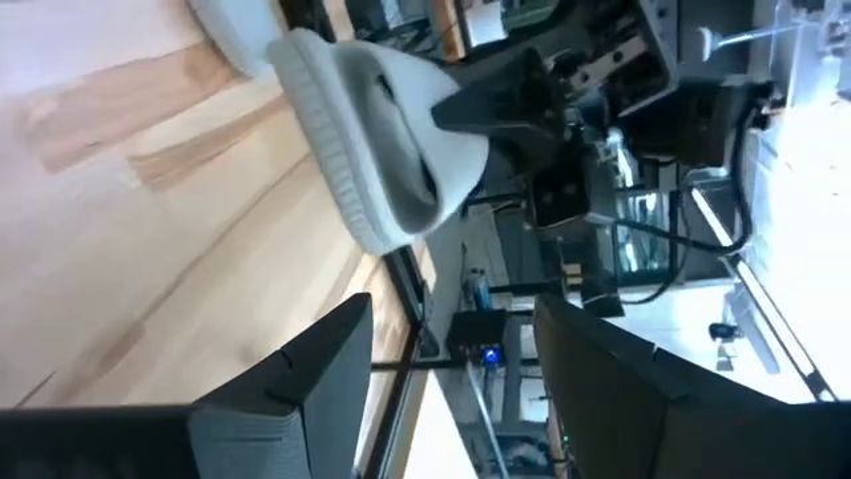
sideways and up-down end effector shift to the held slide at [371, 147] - Left: 3.2 cm, up: 2.7 cm
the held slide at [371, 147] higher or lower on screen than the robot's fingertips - Higher
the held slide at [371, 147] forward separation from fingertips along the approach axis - 8.6 cm
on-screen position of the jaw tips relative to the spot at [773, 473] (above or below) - Above
